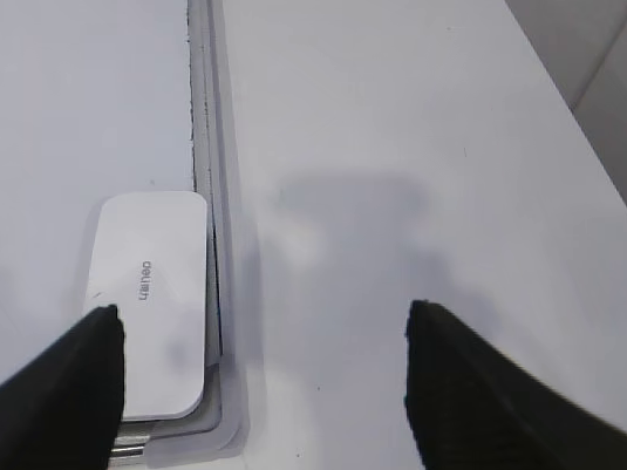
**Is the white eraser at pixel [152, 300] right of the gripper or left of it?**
left

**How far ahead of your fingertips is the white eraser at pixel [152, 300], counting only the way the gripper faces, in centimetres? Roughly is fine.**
roughly 14 cm

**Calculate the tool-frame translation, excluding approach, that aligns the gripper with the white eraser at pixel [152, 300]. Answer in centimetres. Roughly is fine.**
left: 5 cm, down: 8 cm

